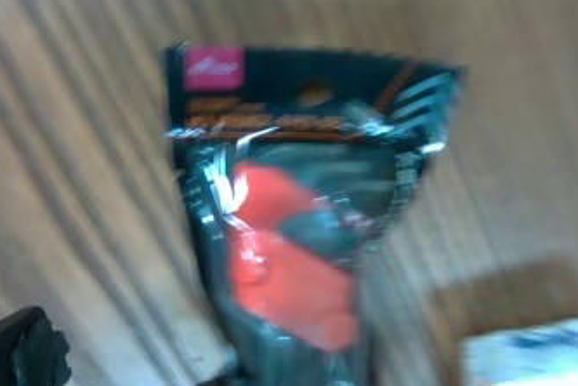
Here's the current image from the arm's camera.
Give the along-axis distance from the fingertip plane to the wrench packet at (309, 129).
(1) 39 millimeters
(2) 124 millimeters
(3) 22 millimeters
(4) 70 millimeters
(4)
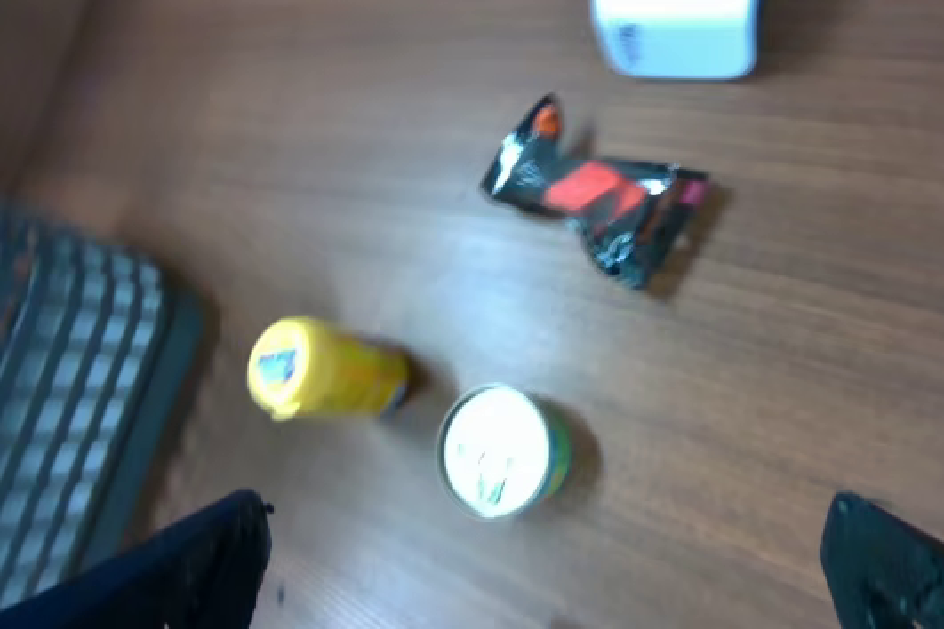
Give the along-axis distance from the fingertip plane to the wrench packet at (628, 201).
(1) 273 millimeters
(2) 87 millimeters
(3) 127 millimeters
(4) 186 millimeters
(1)
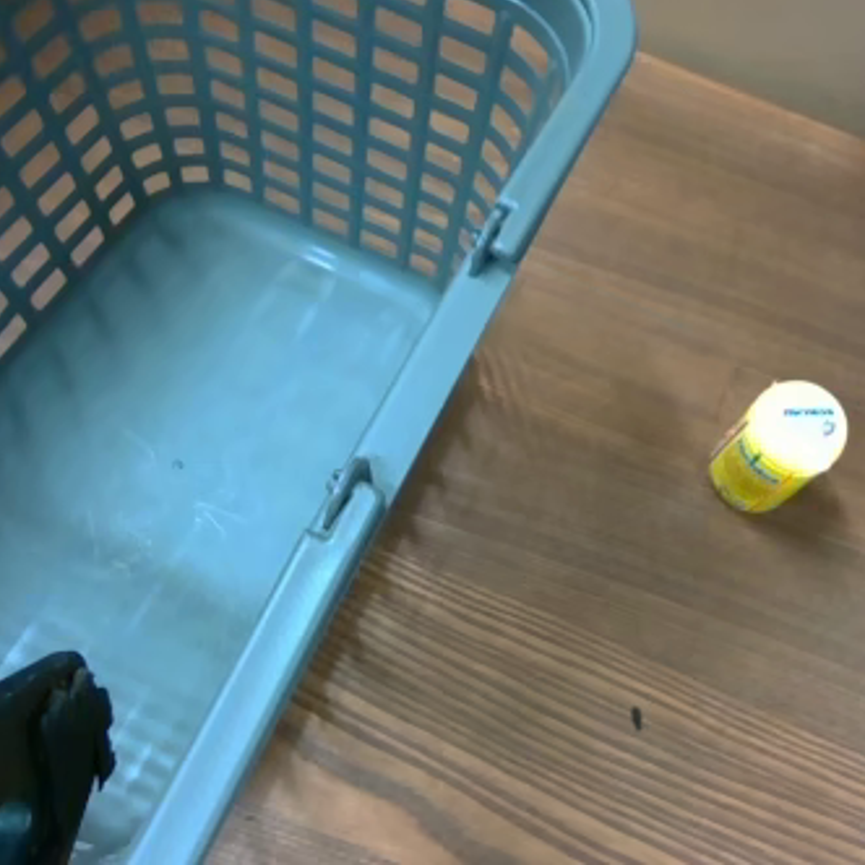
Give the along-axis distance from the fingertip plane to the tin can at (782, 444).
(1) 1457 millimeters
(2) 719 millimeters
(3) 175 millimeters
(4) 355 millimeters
(4)
